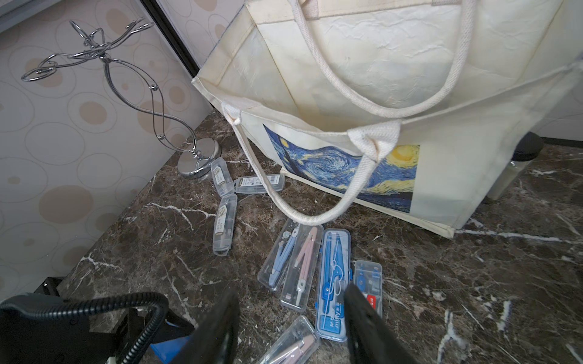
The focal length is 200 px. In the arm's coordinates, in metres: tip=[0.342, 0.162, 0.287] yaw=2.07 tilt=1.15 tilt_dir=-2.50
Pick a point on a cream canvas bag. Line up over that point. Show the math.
Cream canvas bag: at (378, 78)
Spot straight below the gripper: (344, 336)
Error right in the picture: about 0.110 m
Error up in the picture: about 0.283 m
Picture right, in the arm's axes = (cos(yaw), sin(yaw)) = (cos(2.07), sin(2.07)) = (-0.479, 0.878)
Picture up, in the arm's axes = (-sin(yaw), cos(yaw)) = (-0.878, -0.479)
Move = error right * picture right + error up * picture up = 0.110 * (-0.479, 0.878) + 0.283 * (-0.878, -0.479) = (-0.301, -0.039) m
Goal = tip + move = (0.342, 0.162) + (-0.301, -0.039) = (0.041, 0.123) m
Distance to move = sqrt((-0.301)^2 + (-0.039)^2) = 0.304 m
Lined up already (within 0.02 m)? 0.304 >= 0.02, so no
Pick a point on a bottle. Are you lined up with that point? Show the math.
Bottle: at (511, 176)
Spot straight below the gripper: (344, 336)
Error right in the picture: about 0.267 m
Error up in the picture: about 0.170 m
Picture right, in the arm's axes = (cos(yaw), sin(yaw)) = (cos(2.07), sin(2.07)) = (-0.479, 0.878)
Picture up, in the arm's axes = (-sin(yaw), cos(yaw)) = (-0.878, -0.479)
Move = error right * picture right + error up * picture up = 0.267 * (-0.479, 0.878) + 0.170 * (-0.878, -0.479) = (-0.277, 0.153) m
Goal = tip + move = (0.342, 0.162) + (-0.277, 0.153) = (0.065, 0.315) m
Distance to move = sqrt((-0.277)^2 + 0.153^2) = 0.316 m
Lined up (within 0.02 m)? 0.316 >= 0.02, so no
